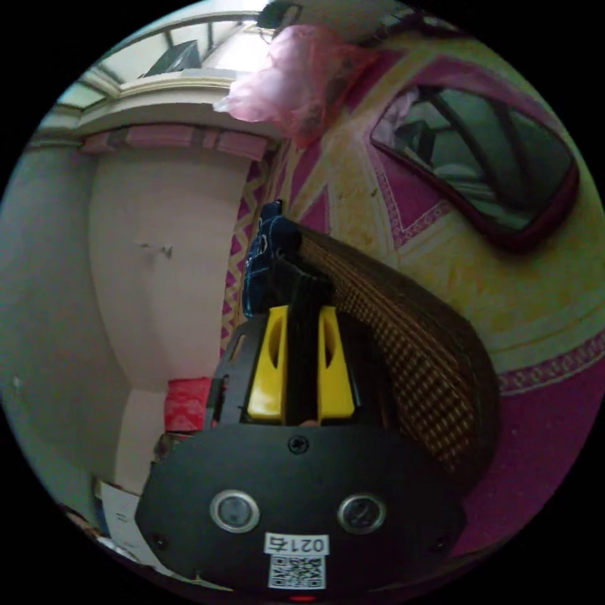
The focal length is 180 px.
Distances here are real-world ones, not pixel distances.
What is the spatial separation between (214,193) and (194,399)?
288.1 cm

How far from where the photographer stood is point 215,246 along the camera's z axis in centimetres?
167.5

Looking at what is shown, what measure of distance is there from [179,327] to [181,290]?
555 millimetres

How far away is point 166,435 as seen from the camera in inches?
73.76

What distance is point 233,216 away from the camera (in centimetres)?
157.4

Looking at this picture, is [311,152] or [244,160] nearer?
[311,152]

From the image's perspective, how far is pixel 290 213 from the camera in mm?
405

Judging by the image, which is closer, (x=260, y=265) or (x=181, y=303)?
(x=260, y=265)

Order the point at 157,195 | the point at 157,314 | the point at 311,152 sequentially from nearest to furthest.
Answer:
the point at 311,152 → the point at 157,195 → the point at 157,314

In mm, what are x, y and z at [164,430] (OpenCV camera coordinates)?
(-2144, 1913, 1902)

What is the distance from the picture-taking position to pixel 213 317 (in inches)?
83.02

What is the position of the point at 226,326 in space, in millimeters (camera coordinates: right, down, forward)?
(-979, 236, 2217)

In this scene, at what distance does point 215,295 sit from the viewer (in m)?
1.96

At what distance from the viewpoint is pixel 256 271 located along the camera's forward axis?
0.38m

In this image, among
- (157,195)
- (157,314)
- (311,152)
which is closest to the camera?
(311,152)

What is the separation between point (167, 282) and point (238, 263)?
876 mm

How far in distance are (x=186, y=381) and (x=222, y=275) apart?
204.7cm

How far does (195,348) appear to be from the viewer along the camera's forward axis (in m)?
2.28

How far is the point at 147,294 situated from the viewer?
165.4 cm

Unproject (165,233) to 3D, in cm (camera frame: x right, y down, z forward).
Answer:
(-139.0, -76.3, 141.6)

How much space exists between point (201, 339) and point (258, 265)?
231.8 cm

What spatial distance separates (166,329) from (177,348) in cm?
36.1

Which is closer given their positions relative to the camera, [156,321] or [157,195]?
[157,195]
